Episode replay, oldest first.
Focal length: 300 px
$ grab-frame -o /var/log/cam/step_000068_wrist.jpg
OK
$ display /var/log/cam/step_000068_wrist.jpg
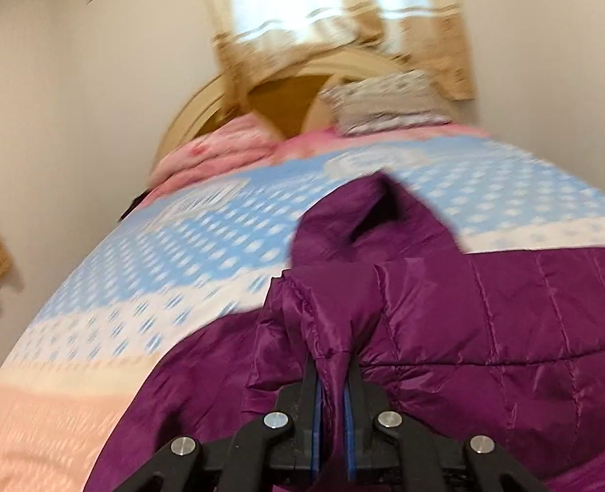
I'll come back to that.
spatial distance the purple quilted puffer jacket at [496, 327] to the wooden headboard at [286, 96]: 154.5 centimetres
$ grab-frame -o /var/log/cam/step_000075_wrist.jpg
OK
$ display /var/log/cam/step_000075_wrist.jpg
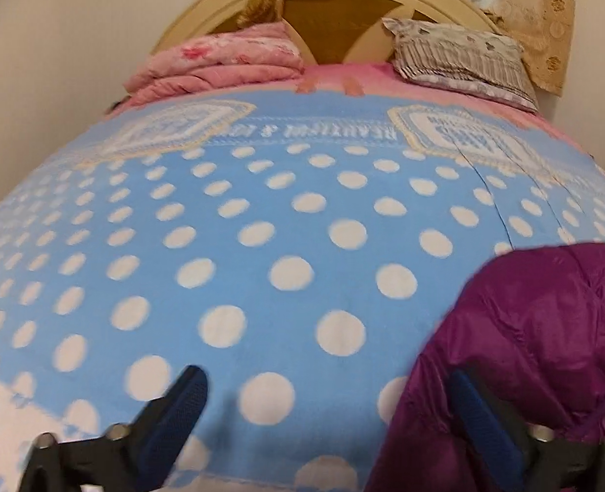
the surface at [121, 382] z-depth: 13.4 centimetres
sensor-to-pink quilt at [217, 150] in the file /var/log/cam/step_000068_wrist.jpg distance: 115.1 centimetres
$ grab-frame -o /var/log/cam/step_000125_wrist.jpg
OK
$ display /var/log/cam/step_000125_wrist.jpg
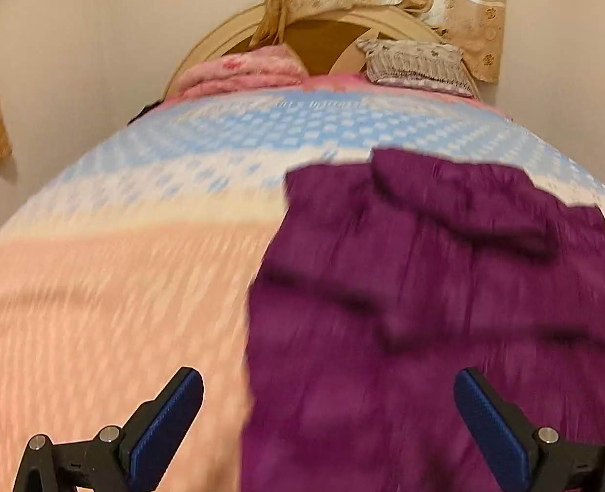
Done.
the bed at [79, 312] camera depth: 21.5 centimetres
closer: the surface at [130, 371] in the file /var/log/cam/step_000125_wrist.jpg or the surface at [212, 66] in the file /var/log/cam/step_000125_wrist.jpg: The surface at [130, 371] in the file /var/log/cam/step_000125_wrist.jpg
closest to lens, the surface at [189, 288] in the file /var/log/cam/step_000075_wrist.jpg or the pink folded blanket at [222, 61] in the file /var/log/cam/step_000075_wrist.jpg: The surface at [189, 288] in the file /var/log/cam/step_000075_wrist.jpg
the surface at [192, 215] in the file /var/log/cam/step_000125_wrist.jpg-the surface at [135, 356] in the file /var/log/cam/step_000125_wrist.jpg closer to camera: The surface at [135, 356] in the file /var/log/cam/step_000125_wrist.jpg
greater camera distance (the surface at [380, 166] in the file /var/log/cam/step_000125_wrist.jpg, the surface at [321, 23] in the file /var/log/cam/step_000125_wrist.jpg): The surface at [321, 23] in the file /var/log/cam/step_000125_wrist.jpg
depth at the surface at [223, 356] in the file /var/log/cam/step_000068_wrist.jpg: 26.1 centimetres
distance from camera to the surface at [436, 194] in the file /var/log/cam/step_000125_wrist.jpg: 26.3 centimetres
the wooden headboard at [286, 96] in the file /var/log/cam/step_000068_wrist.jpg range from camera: 141.8 centimetres
